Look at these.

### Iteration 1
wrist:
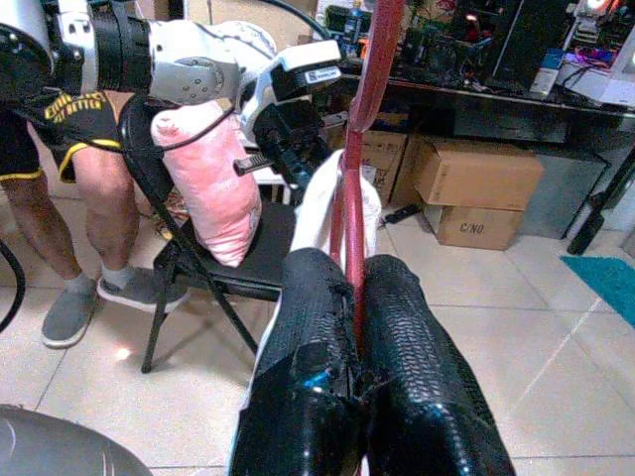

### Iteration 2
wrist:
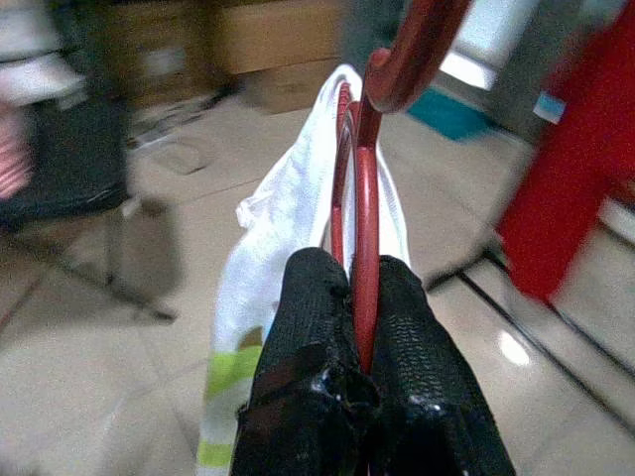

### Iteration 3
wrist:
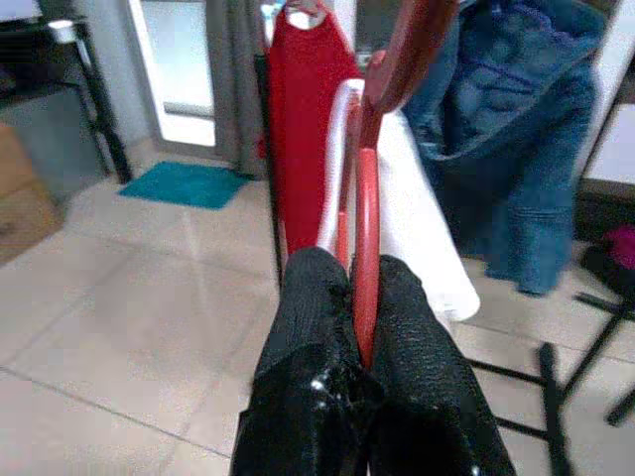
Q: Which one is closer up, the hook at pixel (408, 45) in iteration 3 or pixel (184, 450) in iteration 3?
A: The hook at pixel (408, 45) in iteration 3.
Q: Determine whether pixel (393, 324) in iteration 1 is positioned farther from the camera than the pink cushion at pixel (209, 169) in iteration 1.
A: No.
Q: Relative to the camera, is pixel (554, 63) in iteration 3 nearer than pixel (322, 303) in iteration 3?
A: No.
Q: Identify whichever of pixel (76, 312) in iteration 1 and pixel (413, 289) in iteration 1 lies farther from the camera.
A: Pixel (76, 312) in iteration 1.
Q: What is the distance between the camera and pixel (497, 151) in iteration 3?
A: 51.0 cm.
